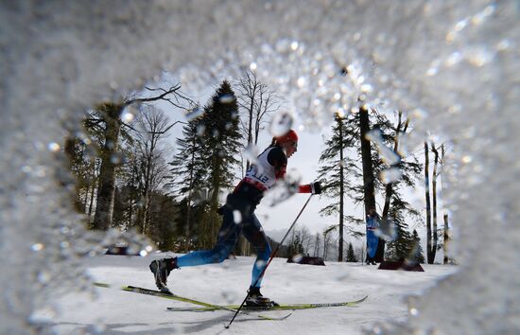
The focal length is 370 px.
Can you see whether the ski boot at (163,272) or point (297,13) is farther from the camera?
the ski boot at (163,272)
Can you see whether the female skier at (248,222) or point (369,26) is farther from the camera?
the female skier at (248,222)
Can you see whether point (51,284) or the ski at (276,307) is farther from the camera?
the ski at (276,307)
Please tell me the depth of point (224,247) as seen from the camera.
3.45 meters
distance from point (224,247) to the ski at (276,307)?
0.72 meters
